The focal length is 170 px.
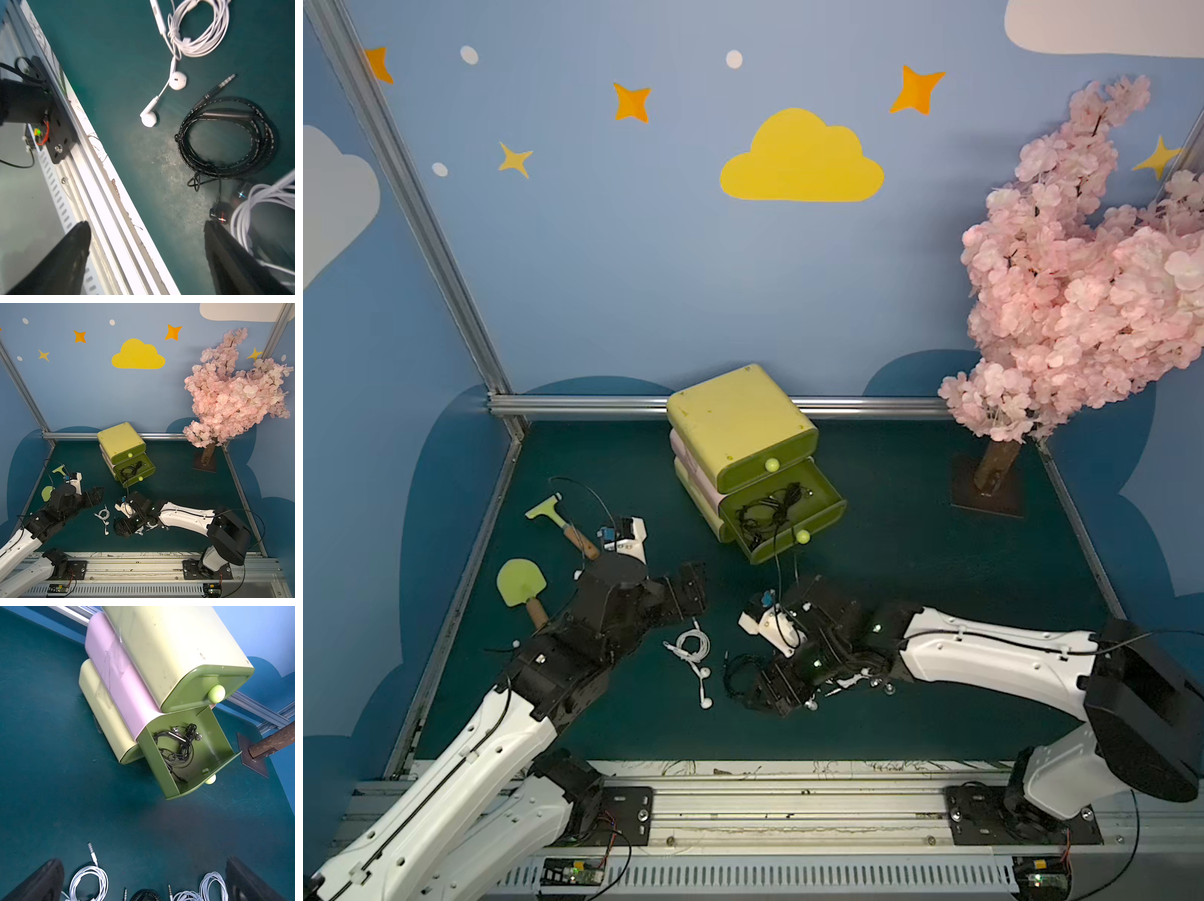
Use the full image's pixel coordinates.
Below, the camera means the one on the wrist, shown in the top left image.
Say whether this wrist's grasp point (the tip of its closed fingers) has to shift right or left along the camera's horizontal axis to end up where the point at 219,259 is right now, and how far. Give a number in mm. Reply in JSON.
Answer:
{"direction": "right", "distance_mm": 38}

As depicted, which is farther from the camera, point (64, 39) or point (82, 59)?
point (64, 39)

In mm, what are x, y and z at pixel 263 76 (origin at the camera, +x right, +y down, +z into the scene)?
(94, -54, 135)

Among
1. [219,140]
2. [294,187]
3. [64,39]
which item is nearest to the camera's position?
[294,187]

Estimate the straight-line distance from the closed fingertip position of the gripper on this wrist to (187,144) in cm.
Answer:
9.6

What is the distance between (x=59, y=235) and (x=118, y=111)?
226mm

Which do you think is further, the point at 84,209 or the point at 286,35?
the point at 84,209

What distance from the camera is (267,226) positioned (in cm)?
13.6

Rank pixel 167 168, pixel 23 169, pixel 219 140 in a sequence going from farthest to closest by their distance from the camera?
1. pixel 23 169
2. pixel 167 168
3. pixel 219 140

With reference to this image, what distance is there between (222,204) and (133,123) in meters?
0.12

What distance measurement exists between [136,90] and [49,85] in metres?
0.18

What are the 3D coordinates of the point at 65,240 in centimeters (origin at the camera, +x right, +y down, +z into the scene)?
(-3.8, 4.0, 7.7)

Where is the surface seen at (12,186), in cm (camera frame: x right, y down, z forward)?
(-32.0, 8.5, 38.3)

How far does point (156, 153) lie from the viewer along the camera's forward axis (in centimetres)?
18.6

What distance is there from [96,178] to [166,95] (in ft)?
0.48

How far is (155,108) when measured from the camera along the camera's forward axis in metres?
0.18

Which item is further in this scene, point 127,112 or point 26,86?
point 26,86

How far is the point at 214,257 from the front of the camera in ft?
0.30

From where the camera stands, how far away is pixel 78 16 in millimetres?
255

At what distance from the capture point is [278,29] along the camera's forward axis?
129 millimetres

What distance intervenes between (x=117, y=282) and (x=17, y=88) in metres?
0.28

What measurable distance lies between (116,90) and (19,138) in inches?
11.63

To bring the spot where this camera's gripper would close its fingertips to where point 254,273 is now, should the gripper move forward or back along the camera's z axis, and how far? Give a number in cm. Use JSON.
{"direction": "back", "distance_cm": 3.4}

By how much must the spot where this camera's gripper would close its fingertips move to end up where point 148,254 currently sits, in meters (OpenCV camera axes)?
(0.004, 0.067, 0.097)

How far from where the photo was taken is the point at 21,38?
0.36 m

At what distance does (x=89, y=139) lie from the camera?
24.5cm

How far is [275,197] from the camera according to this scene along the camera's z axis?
132mm
